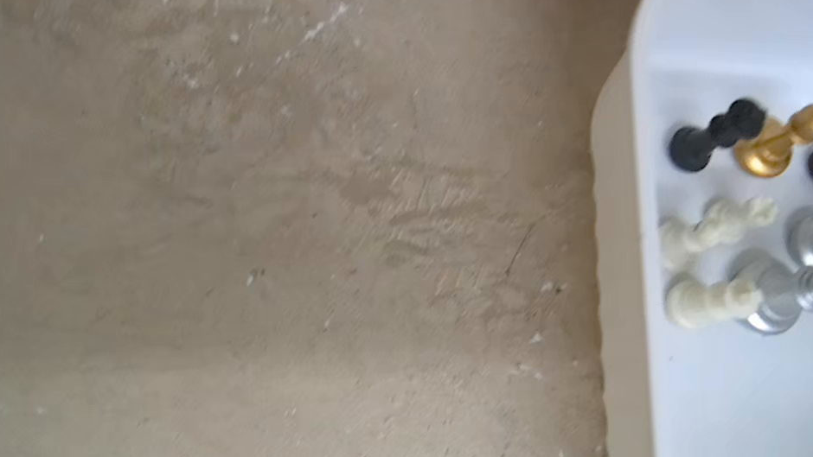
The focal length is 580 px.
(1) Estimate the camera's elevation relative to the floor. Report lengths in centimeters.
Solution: 22.4
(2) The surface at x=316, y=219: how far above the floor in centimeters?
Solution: 0.0
